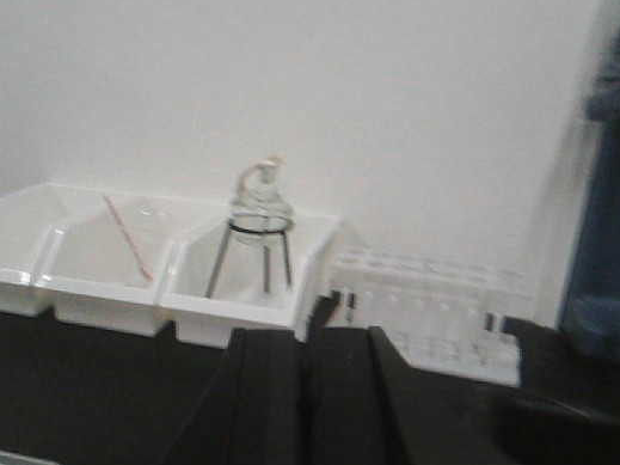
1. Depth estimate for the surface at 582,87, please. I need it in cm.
approx. 68.8 cm
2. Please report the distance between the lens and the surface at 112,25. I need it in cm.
approx. 81.3 cm
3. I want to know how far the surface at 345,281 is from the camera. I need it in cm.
approx. 68.9 cm
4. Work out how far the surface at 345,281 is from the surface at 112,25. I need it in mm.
approx. 482 mm
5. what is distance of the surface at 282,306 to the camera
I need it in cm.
approx. 78.7 cm
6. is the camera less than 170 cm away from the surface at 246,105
yes
